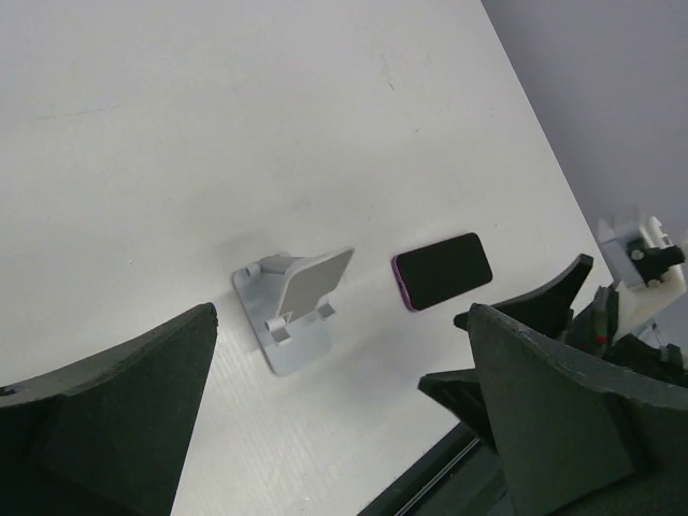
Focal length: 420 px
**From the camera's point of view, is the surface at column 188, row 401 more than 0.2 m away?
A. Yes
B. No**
B

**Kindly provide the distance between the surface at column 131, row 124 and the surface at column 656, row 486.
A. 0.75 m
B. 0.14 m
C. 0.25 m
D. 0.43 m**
D

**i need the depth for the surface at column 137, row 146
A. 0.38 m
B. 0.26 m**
A

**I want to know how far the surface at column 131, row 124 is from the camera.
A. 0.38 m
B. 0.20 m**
A

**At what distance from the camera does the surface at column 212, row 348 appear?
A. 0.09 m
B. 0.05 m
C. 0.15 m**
C

